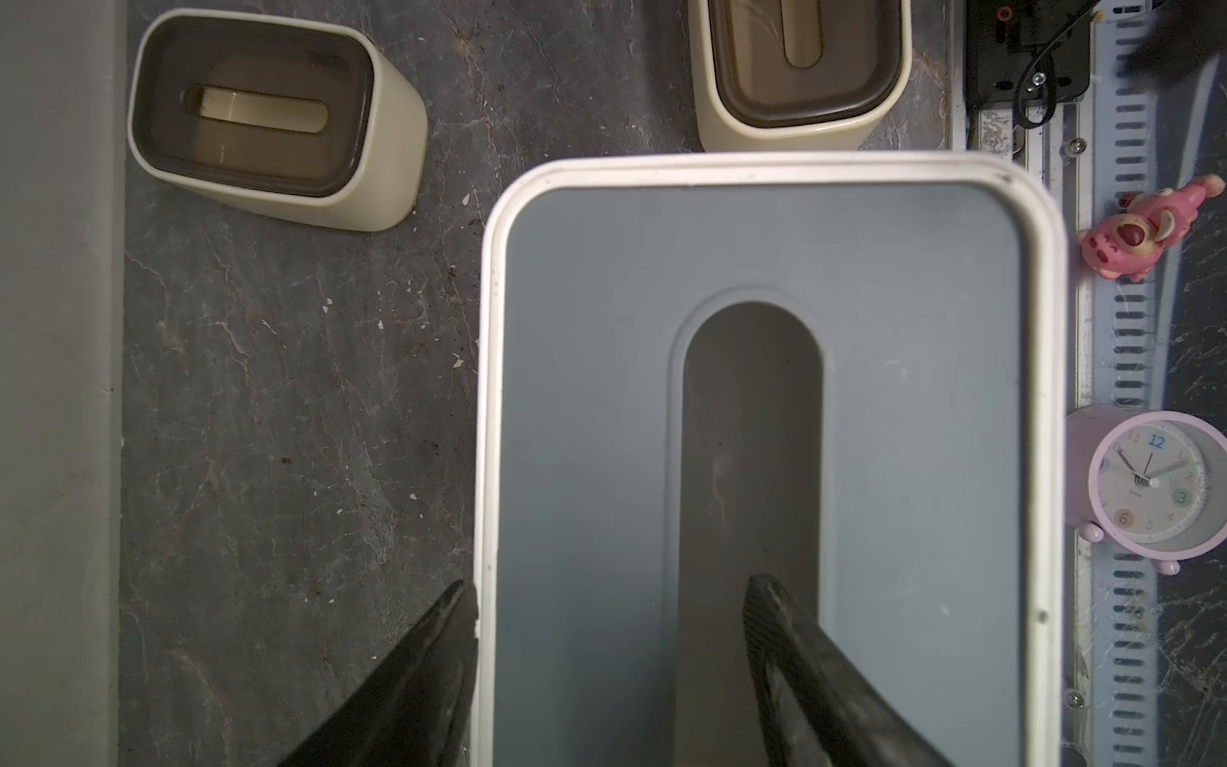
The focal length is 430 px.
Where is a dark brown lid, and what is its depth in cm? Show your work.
Location: (807, 57)
Edges: (714, 63), (901, 63)
Size in pixels = 901 − 714 = 187 px
Actual size ≈ 10.6 cm
Distance = focal length × actual size ÷ size in pixels = 430 × 10.6 ÷ 187 = 24.4 cm
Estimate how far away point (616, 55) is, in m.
0.33
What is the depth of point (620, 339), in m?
0.10
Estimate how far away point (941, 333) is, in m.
0.09
